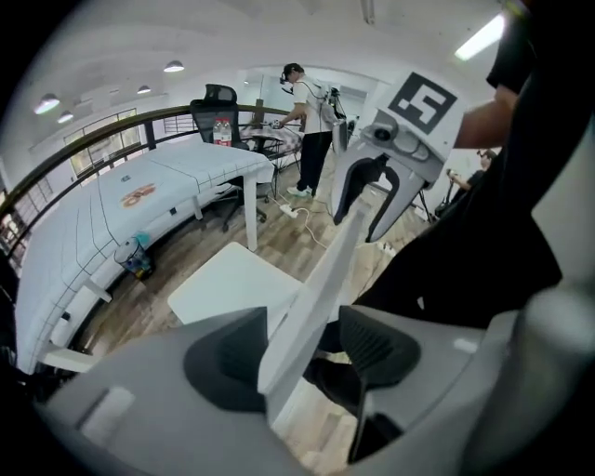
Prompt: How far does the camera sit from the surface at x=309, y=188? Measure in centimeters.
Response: 180.1 cm

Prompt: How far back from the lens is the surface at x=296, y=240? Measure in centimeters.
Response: 127.5 cm

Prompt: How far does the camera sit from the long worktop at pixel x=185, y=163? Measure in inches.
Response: 17.5 in

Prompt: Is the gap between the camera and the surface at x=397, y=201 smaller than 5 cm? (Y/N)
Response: N

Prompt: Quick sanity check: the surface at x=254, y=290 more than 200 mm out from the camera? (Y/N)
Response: Y

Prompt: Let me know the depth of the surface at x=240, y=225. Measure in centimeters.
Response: 126.9 cm

